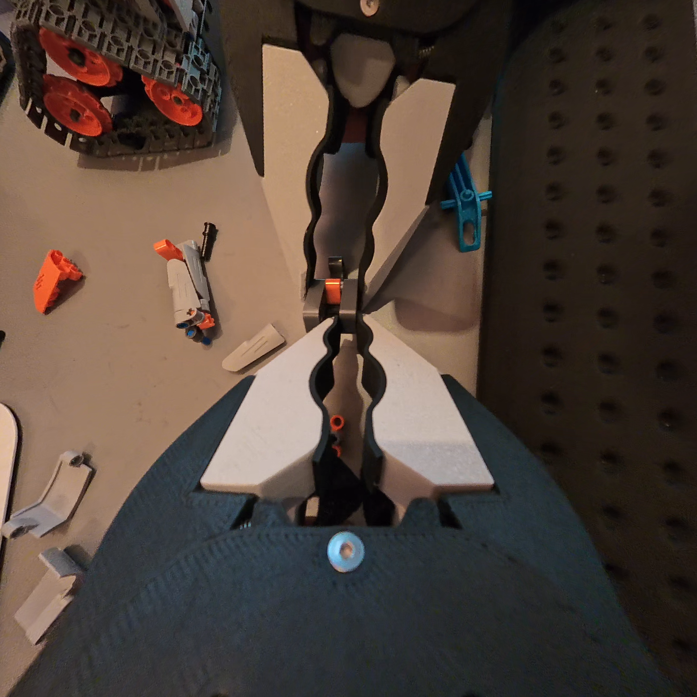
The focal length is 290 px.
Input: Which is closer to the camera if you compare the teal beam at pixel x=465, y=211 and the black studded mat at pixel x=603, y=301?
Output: the black studded mat
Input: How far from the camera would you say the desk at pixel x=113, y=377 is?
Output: 19.1 cm
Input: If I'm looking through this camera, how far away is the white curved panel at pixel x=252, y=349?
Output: 17.4 cm
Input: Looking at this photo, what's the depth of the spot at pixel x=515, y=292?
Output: 14.7 cm
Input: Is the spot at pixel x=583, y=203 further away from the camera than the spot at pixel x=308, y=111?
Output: yes
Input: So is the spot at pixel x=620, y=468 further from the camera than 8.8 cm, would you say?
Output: yes
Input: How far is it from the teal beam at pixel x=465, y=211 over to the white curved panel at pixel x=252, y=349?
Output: 14.7 cm
